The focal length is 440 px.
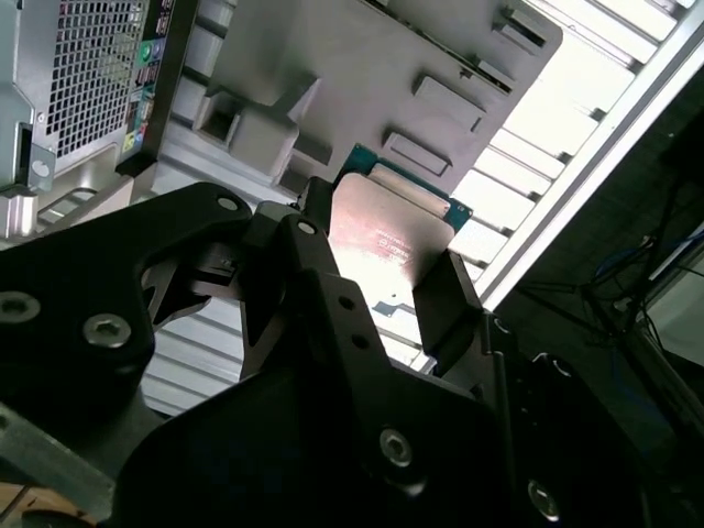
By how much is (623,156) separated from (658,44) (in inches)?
3.28

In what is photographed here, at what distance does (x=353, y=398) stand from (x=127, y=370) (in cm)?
3.2

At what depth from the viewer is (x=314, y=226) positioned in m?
0.113

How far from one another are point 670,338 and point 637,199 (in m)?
0.449

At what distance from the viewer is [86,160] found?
280mm

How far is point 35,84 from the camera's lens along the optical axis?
0.659 ft

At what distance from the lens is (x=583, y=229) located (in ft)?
4.228

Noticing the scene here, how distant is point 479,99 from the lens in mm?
335

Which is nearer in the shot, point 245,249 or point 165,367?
point 245,249

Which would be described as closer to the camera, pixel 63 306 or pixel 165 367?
pixel 63 306

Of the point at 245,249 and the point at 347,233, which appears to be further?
the point at 347,233

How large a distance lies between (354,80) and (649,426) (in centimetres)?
197.5

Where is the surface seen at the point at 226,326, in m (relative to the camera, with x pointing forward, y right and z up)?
(0.479, -0.136, -0.071)

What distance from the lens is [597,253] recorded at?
1.328 metres

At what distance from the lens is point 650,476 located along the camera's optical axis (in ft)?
0.270

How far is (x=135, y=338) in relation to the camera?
0.210 ft

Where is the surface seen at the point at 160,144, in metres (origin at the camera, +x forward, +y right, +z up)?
(0.357, -0.156, 0.096)

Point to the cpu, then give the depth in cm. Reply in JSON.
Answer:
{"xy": [387, 226], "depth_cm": 14.3}
